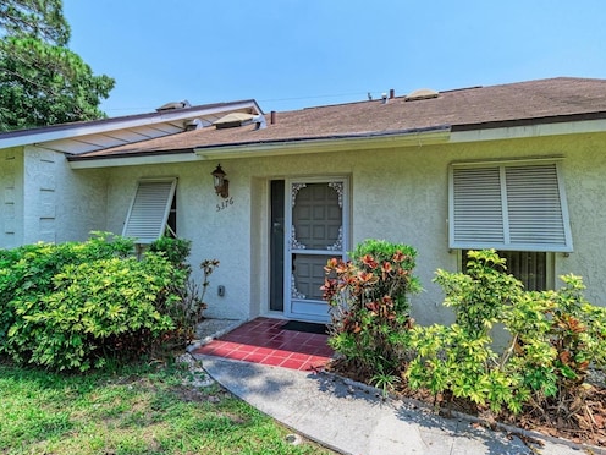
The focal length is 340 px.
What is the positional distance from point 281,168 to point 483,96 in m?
4.68

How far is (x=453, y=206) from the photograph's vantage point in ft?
15.8

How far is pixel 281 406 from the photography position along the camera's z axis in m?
3.49

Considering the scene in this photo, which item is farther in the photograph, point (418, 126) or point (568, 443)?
point (418, 126)

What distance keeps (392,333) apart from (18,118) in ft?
58.9

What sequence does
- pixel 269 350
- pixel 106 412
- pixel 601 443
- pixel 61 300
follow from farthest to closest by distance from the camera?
pixel 269 350 → pixel 61 300 → pixel 106 412 → pixel 601 443

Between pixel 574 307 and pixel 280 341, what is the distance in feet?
12.4

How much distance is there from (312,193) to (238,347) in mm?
2830

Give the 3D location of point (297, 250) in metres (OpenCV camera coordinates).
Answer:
(-0.08, 0.41, 6.30)

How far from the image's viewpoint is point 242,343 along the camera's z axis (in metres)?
5.29

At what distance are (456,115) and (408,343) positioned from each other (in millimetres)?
3671

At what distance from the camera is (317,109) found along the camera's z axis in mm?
9400

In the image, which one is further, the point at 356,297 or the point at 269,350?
the point at 269,350

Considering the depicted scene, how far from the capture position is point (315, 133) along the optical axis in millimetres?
5491

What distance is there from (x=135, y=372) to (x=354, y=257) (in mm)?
2992

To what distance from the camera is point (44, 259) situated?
15.3ft

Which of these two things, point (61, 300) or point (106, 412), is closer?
point (106, 412)

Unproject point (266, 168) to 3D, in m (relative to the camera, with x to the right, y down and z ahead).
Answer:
(-0.62, -1.06, 6.11)

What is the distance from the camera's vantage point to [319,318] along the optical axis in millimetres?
6196

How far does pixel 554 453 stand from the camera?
272 centimetres

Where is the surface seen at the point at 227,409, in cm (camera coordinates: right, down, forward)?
(-73, 180, 347)

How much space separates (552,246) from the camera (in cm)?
423

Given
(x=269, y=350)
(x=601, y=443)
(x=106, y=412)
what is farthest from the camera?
(x=269, y=350)
